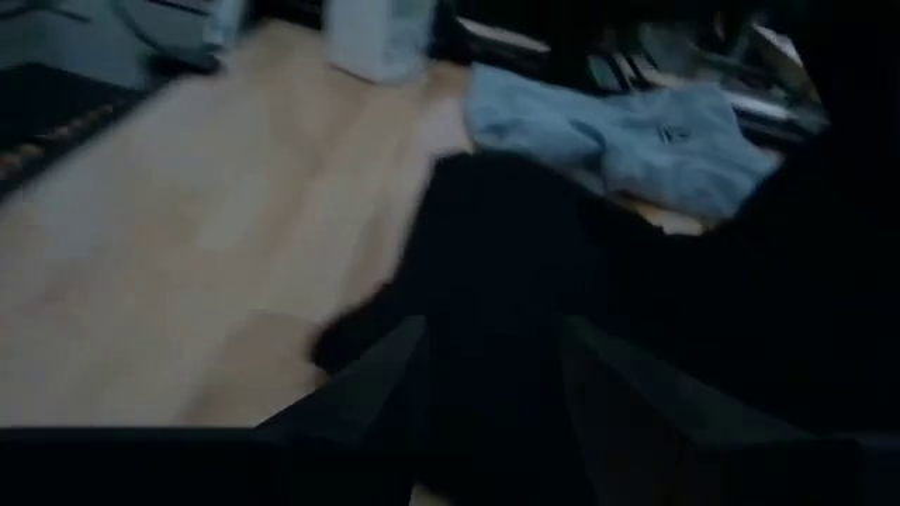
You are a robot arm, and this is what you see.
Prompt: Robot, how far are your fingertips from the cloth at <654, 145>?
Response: Close to 40.8cm.

